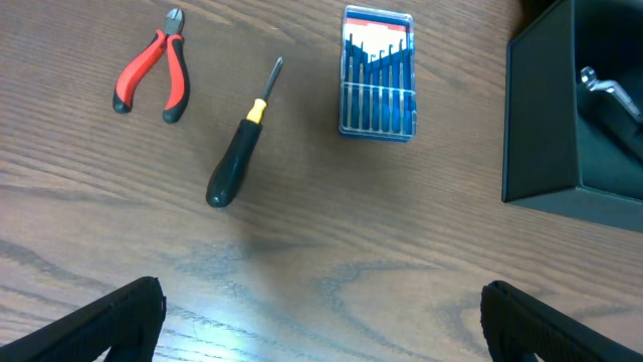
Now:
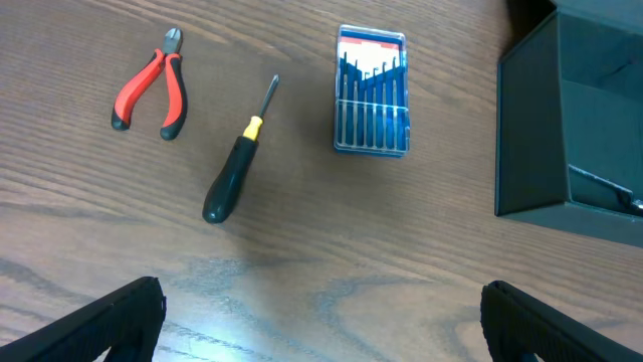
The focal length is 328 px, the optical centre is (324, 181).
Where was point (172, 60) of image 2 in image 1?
[174, 42]
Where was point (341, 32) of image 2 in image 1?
[346, 13]
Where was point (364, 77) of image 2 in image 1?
[370, 60]
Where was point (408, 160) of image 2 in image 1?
[414, 144]
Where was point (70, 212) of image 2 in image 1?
[73, 196]
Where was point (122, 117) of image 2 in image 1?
[123, 99]
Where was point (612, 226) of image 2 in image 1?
[622, 213]
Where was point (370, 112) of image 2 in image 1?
[376, 95]
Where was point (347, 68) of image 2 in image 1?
[352, 51]
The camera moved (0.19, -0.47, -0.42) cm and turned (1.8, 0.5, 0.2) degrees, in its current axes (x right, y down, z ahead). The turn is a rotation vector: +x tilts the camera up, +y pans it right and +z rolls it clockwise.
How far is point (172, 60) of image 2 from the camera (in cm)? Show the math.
Match in image 1: (174, 42)
Lens distortion: small
Corrected for the turn = (174, 42) rotated by (-1.8, -0.5, -0.2) degrees = (172, 54)
Disparity in y = 54 - 60 = -6 px, too small to triangulate
Depth ≈ 29.3 cm
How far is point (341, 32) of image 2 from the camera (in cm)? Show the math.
Match in image 1: (346, 13)
Lens distortion: small
Corrected for the turn = (346, 13) rotated by (-1.8, -0.5, -0.2) degrees = (342, 26)
Disparity in y = 26 - 32 = -6 px, too small to triangulate
Depth ≈ 33.2 cm
